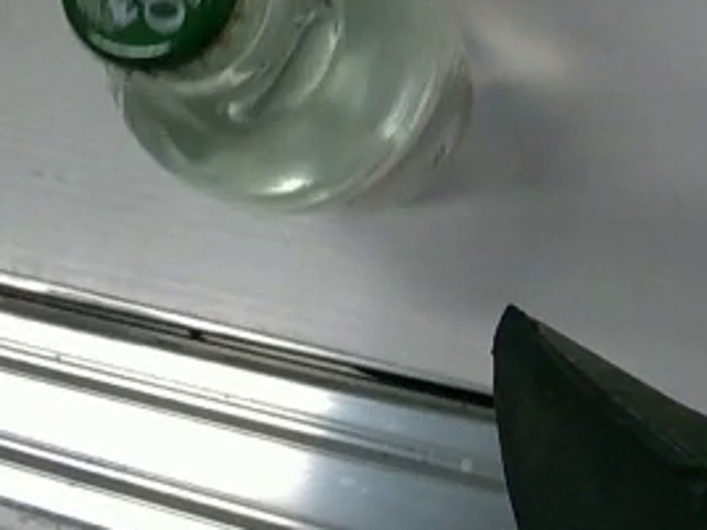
What's the camera depth reading for the small bottle located at (288,75)? In centimeters, please. Digits only.
Answer:
15.9
